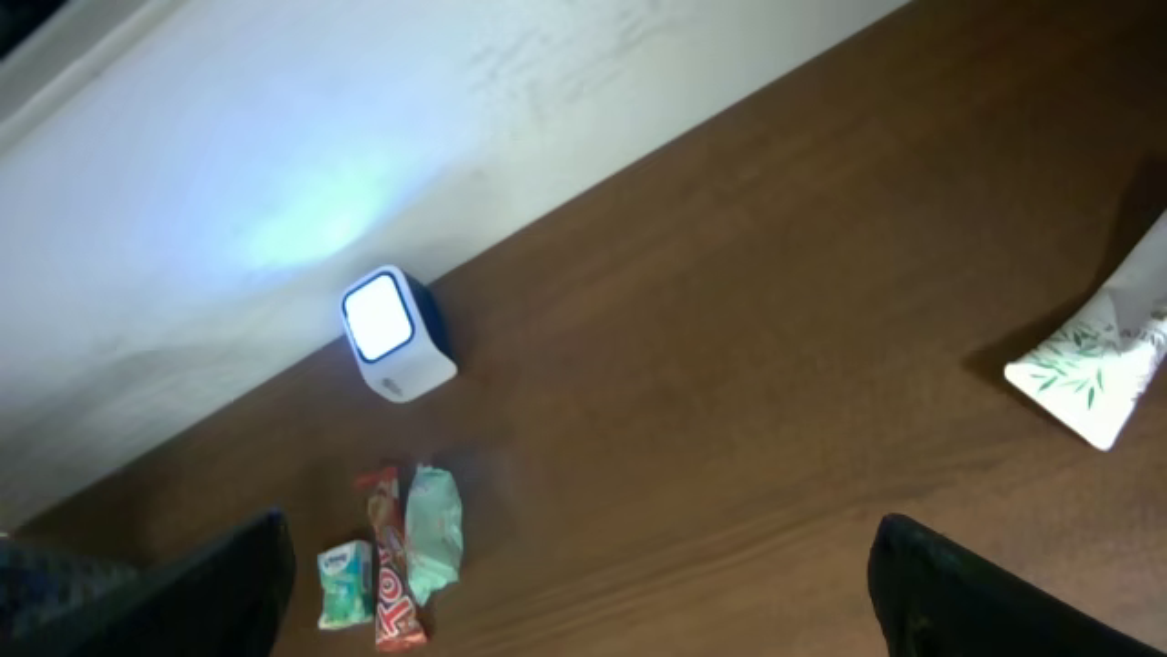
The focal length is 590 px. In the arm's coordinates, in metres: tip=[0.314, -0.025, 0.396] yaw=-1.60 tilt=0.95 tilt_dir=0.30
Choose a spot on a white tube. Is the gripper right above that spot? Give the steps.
White tube: at (1084, 375)
Going straight down, the gripper lands at: (811, 597)
Offset right in the image ≈ 0.193 m
Offset up in the image ≈ 0.134 m
Image right, in the arm's axes = (cos(yaw), sin(yaw)) = (cos(-1.60), sin(-1.60)) = (-0.029, -1.000)
Image up, in the arm's axes = (-sin(yaw), cos(yaw)) = (1.000, -0.029)
Move = offset right · image right + offset up · image up = 0.193 · (-0.029, -1.000) + 0.134 · (1.000, -0.029) = (0.128, -0.197) m
Target = tip + move = (0.314, -0.025) + (0.128, -0.197) = (0.442, -0.222) m
Length of the move = √(0.128² + (-0.197)²) = 0.235 m
Lined up (within 0.02 m)? 0.235 ≥ 0.02, so no
